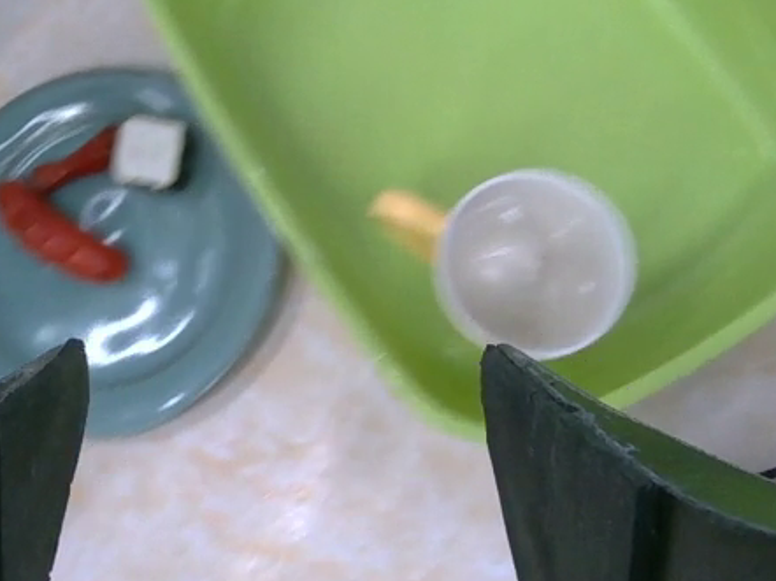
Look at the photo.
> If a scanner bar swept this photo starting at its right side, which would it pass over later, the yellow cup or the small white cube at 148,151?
the small white cube
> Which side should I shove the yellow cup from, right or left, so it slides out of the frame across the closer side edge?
left
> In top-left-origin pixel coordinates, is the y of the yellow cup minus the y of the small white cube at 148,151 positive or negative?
positive
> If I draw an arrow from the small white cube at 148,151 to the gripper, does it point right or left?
right
